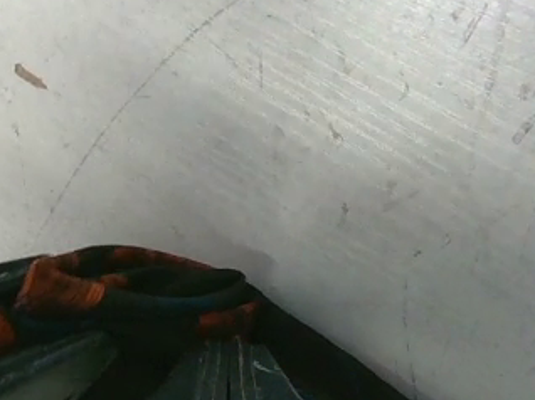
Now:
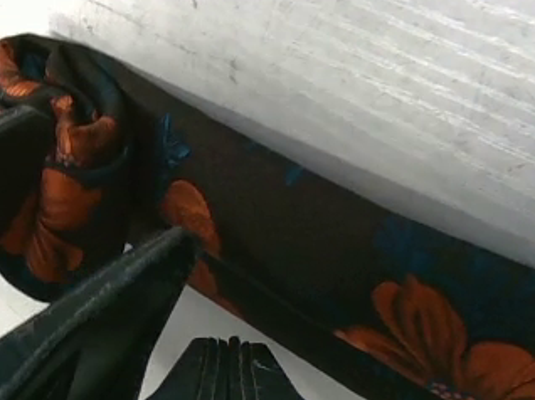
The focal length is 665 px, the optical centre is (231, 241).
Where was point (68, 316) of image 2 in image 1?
moved
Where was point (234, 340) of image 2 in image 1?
on the gripper
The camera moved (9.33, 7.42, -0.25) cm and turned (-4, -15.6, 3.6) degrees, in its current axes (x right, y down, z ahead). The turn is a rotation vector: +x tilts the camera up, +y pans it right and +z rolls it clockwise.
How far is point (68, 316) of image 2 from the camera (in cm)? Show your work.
Match in image 1: it moved, so can't triangulate
Depth by eye: about 11.7 cm
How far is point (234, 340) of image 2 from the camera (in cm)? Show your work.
Match in image 1: it moves with the camera, so can't triangulate
Depth by eye: about 14.4 cm
